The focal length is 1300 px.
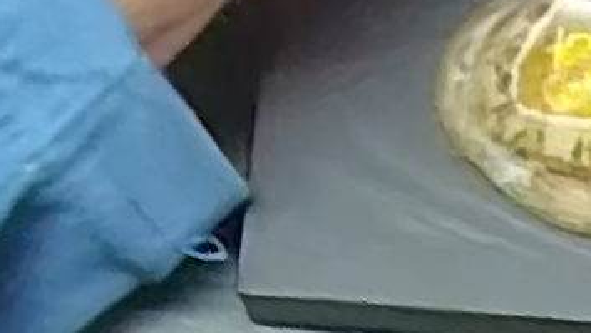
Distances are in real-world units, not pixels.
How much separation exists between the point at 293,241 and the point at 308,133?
1.7cm

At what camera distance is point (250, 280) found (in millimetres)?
201

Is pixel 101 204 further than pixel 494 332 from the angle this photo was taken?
No

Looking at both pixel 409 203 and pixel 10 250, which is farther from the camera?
pixel 409 203

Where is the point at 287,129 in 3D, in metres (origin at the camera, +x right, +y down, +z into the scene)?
(-0.001, -0.006, 0.205)

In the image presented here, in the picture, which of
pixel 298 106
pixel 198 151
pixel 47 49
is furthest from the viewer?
pixel 298 106

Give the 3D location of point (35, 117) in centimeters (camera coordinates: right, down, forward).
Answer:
(-3.2, -0.6, 16.3)

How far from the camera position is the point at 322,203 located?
20.3 centimetres

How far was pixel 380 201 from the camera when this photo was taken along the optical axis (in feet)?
0.668

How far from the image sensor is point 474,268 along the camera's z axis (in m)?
0.202

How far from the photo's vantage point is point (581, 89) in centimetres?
19.8

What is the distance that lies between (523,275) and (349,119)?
3.7 centimetres

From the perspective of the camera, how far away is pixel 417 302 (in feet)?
0.665

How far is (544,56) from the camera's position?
0.200m

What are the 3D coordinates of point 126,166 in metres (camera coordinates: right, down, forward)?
(-0.023, 0.000, 0.178)

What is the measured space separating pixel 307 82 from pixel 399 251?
0.101 feet

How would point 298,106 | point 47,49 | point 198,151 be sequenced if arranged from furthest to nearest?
point 298,106 → point 198,151 → point 47,49

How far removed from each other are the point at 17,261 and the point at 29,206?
0.54 inches

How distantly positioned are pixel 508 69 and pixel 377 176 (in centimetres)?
2.7

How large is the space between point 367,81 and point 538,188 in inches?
1.27

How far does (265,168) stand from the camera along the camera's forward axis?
205mm

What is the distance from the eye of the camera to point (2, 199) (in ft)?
0.546

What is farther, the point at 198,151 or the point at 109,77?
the point at 198,151
